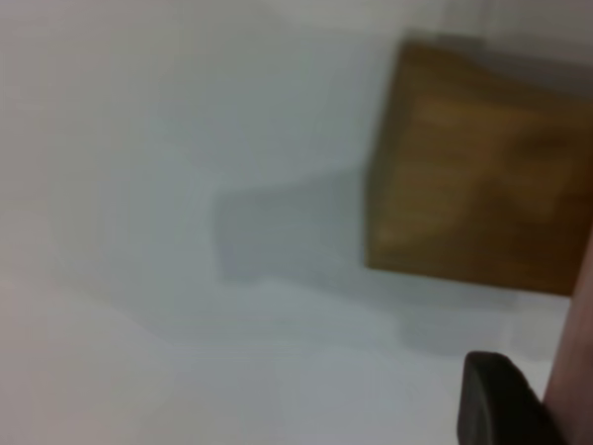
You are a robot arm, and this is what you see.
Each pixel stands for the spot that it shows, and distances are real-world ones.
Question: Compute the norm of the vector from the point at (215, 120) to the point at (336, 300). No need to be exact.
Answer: 58 millimeters

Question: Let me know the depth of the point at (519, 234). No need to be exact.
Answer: 116 millimeters

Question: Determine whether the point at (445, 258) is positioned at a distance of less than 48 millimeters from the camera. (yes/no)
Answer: No

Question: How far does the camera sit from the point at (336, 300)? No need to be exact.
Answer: 160 millimeters

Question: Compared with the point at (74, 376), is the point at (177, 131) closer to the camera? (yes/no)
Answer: Yes

